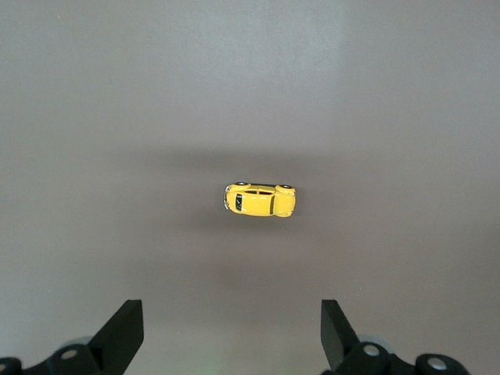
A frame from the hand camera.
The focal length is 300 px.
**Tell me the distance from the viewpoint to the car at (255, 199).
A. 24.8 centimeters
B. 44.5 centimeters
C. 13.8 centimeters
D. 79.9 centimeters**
B

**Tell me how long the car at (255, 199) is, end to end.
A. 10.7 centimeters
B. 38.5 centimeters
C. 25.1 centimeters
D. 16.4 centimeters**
A

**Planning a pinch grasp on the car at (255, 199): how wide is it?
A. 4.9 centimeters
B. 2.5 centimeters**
A

